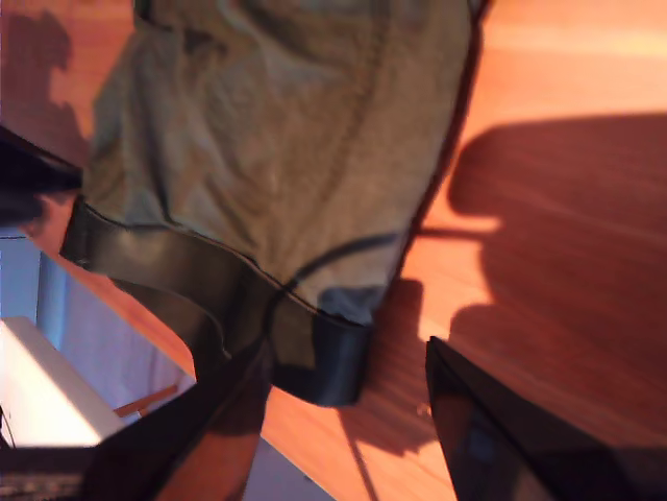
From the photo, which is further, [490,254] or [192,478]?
[490,254]

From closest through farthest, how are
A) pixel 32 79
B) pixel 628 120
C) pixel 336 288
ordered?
pixel 628 120, pixel 336 288, pixel 32 79

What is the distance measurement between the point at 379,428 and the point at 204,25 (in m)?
0.191

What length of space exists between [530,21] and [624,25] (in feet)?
0.080

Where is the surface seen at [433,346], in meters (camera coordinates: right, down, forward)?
(0.024, 0.025, 0.123)

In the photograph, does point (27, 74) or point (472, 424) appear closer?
point (472, 424)

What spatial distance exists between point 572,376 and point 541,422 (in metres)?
0.055

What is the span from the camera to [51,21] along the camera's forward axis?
337 millimetres

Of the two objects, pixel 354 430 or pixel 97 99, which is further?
pixel 97 99

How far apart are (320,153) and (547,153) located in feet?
0.266

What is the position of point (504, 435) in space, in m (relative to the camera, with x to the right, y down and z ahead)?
(0.029, 0.032, 0.083)

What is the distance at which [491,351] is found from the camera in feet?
0.481

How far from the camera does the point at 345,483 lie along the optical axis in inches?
7.49

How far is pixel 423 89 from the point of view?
151 mm

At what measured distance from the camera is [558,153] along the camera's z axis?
131 millimetres

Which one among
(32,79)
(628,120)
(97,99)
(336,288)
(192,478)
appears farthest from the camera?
(32,79)

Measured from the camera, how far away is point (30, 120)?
1.216ft

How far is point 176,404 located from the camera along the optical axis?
93mm

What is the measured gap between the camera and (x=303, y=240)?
0.189m

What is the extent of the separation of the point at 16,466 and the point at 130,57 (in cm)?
22.3

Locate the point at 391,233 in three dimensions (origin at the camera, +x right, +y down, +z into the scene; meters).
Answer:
(0.017, -0.006, 0.160)

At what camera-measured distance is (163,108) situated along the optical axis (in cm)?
22.3

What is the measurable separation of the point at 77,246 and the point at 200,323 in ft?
0.272
